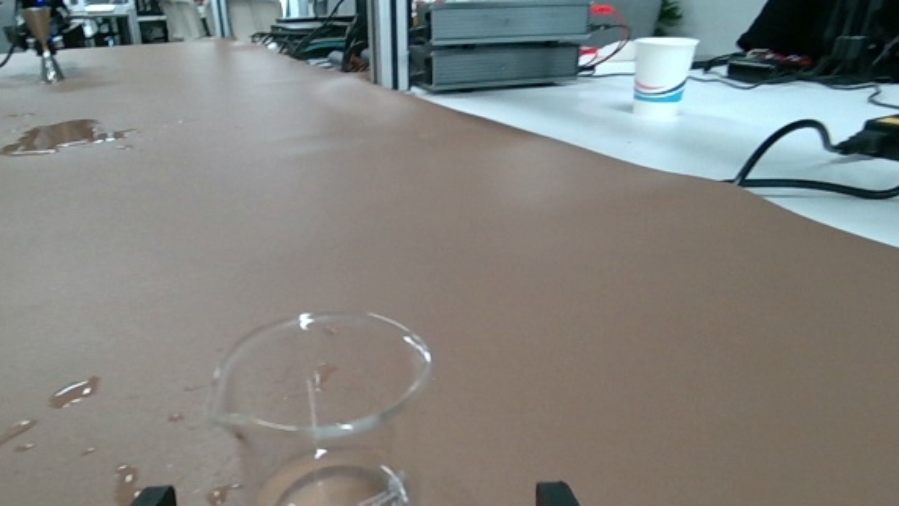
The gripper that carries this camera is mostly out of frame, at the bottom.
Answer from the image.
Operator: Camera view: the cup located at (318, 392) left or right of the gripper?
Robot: left
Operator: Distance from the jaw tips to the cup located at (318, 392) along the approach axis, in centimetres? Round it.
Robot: around 7 cm
